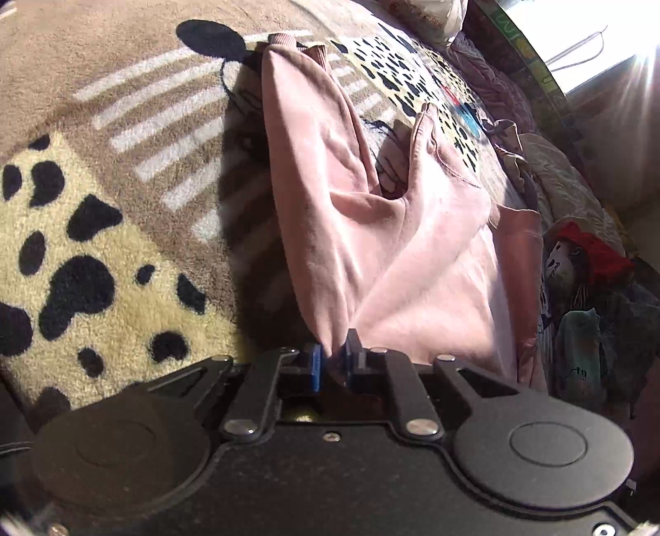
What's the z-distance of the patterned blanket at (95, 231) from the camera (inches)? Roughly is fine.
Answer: Maybe 4 in.
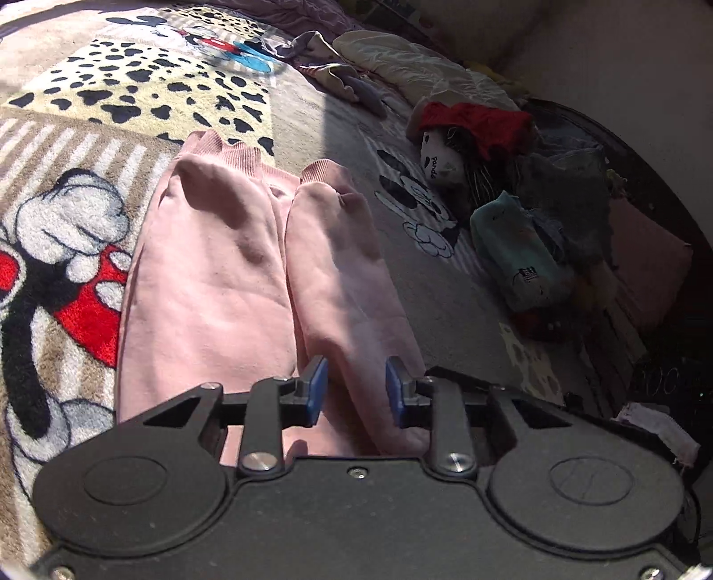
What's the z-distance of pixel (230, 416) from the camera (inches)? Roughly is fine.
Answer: Maybe 3 in.
